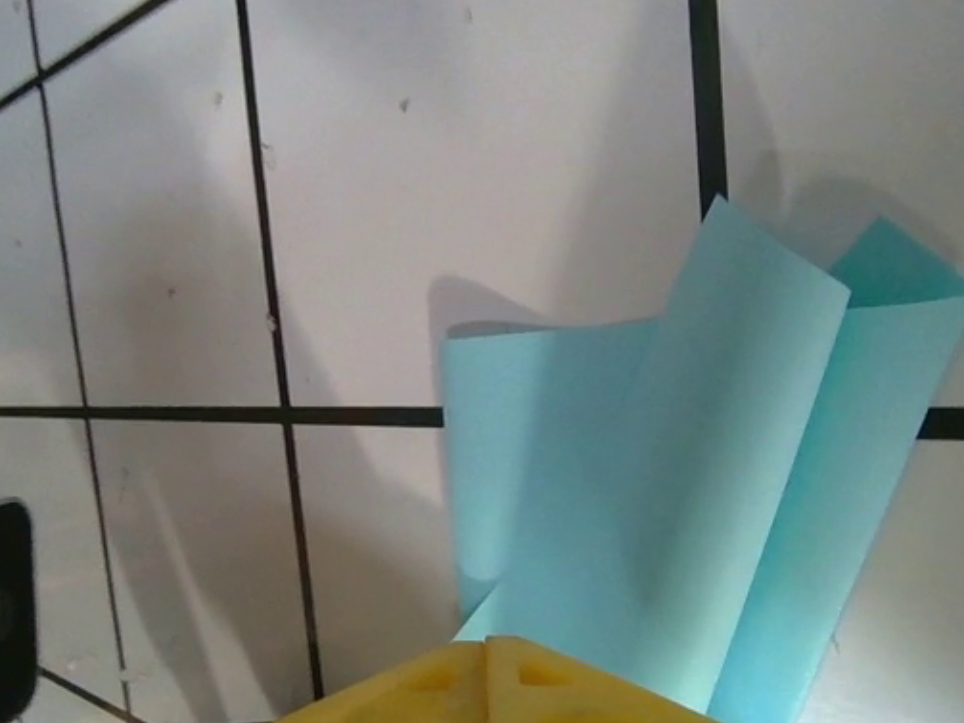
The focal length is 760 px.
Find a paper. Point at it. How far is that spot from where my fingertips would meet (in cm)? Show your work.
Where the fingertips would meet: at (483, 682), depth: about 9.3 cm
Paper: at (627, 457), depth: about 11.7 cm
Ahead = object depth - fingertip depth = 11.7 - 9.3 = 2.4 cm
Right of the fingertips: about 2.3 cm
Down from the fingertips: about -2.6 cm
Total distance = sqrt(ahead^2 + right^2 + down^2) = sqrt(2.4^2 + 2.3^2 + (-2.6)^2) = 4.2 cm
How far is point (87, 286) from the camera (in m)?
0.221
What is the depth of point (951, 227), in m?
0.087
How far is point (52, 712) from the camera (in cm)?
28.6
